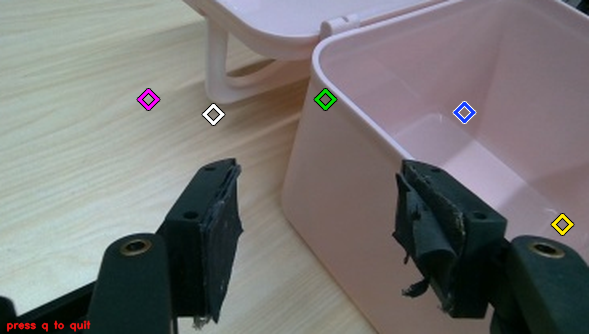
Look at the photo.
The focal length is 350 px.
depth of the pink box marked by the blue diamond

The camera is separated from the pink box marked by the blue diamond by 12.8 in.

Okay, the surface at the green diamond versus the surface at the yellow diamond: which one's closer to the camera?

Between the surface at the green diamond and the surface at the yellow diamond, the one closer to the camera is the surface at the green diamond.

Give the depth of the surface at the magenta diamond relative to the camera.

Along the camera's viewing axis, the surface at the magenta diamond is 11.4 in out.

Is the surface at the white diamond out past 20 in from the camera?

No

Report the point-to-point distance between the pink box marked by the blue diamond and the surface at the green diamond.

As the crow flies, the pink box marked by the blue diamond to the surface at the green diamond is 9.0 in.

